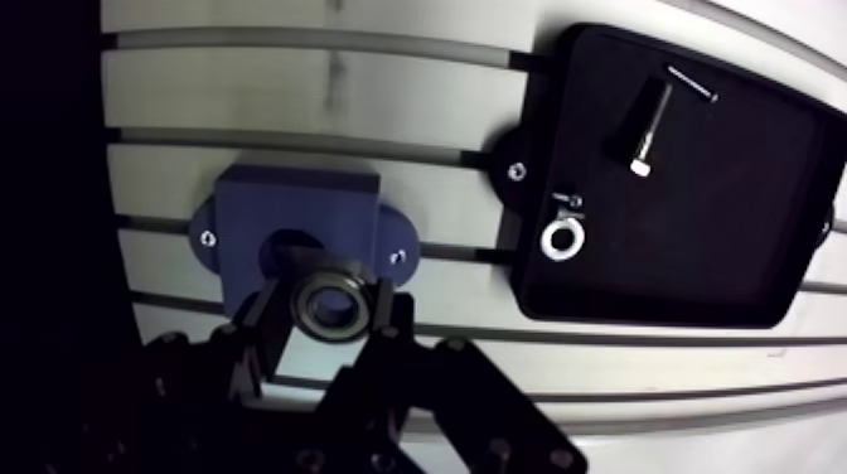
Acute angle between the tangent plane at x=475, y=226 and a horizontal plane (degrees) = 0
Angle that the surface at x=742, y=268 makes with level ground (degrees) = 1
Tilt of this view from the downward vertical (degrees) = 26
